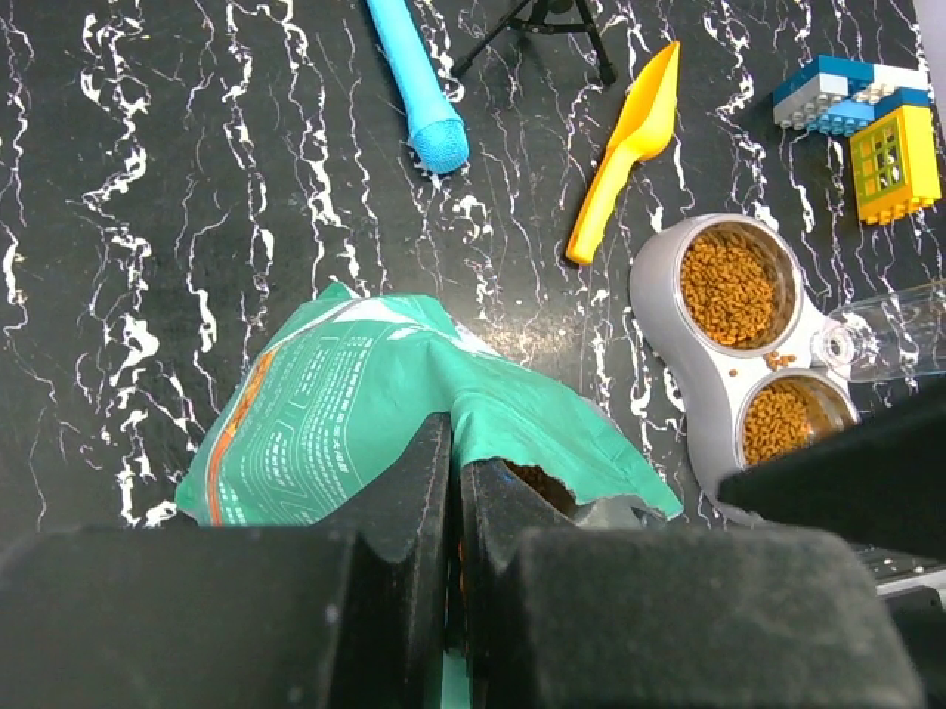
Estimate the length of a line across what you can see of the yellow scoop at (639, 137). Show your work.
True size: about 22.2 cm
Endpoints: (590, 262), (678, 42)
Size in pixels = sqrt((678 - 590)^2 + (262 - 42)^2) = 237 px
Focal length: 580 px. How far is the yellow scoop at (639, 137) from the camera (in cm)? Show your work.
Depth = focal length * true size / size in pixels = 580 * 22.2 / 237 = 54.3 cm
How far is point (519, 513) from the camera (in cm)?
8.4
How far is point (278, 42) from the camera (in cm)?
52.1
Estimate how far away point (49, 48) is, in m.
0.481
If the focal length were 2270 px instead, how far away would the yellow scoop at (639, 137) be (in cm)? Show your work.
Depth = focal length * true size / size in pixels = 2270 * 22.2 / 237 = 212.6 cm
